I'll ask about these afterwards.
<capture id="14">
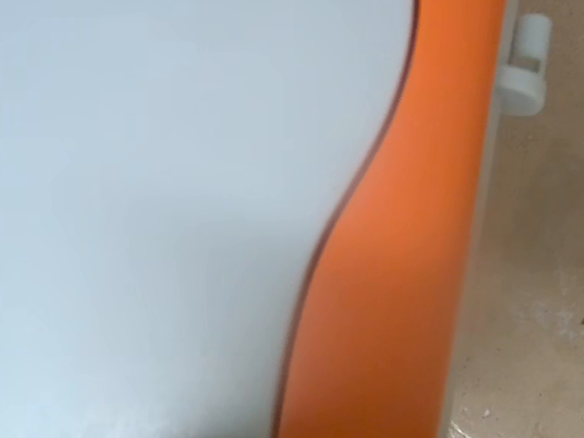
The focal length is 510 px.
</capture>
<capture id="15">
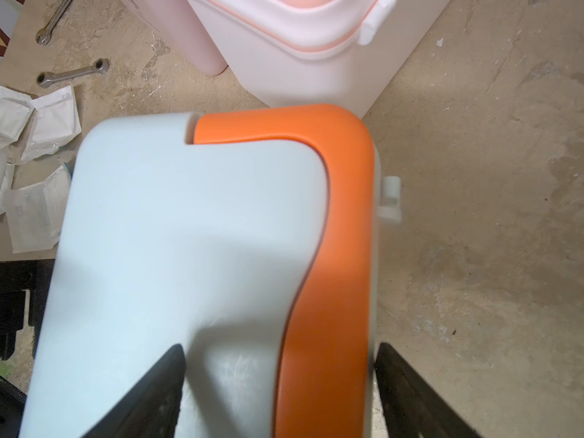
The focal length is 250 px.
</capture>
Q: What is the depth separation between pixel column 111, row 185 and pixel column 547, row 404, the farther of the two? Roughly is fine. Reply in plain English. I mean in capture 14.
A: By about 12 centimeters.
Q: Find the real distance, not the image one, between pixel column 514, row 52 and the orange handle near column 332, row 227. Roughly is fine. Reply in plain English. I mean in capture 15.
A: About 28 centimeters, straight-line.
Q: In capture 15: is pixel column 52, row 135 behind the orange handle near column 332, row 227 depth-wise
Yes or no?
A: Yes
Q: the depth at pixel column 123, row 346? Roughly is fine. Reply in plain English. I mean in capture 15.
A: The depth is 10 centimeters.
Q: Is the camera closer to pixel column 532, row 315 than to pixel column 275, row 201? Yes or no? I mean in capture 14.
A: No
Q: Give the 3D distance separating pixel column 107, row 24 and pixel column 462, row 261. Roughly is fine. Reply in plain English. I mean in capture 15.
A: About 55 centimeters.
